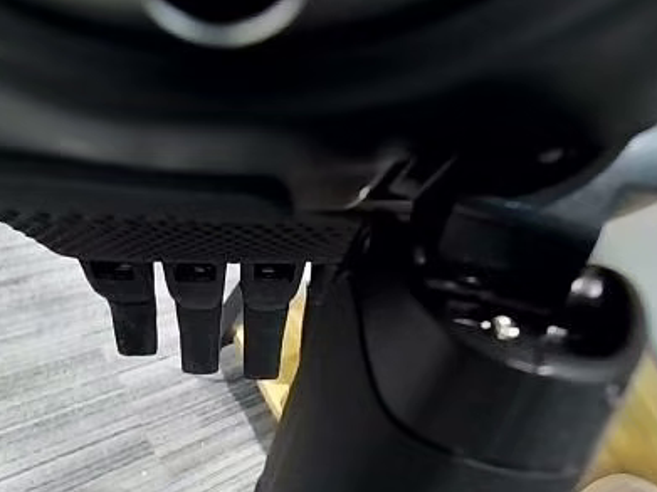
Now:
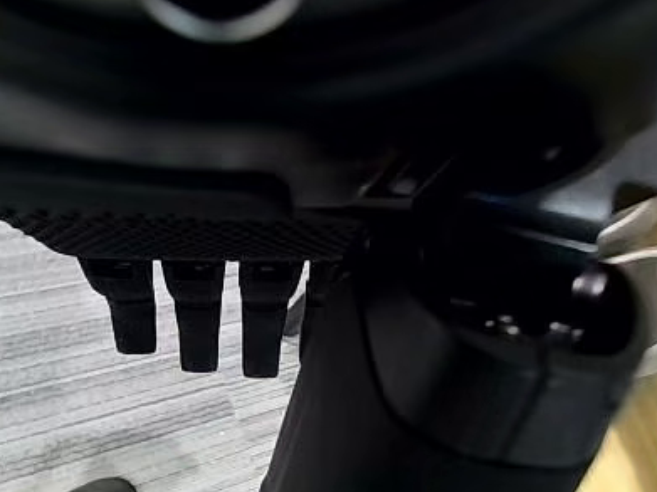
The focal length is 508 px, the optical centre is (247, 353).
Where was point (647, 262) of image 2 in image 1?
hidden
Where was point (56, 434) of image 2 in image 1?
out of view
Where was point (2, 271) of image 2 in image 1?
out of view
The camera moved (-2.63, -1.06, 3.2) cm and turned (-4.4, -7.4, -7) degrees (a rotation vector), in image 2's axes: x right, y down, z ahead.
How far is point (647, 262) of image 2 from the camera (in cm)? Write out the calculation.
Match in image 1: hidden, so can't triangulate
Estimated depth: about 33.3 cm
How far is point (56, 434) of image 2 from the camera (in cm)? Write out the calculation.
Match in image 1: out of view, so can't triangulate
Estimated depth: about 53.3 cm
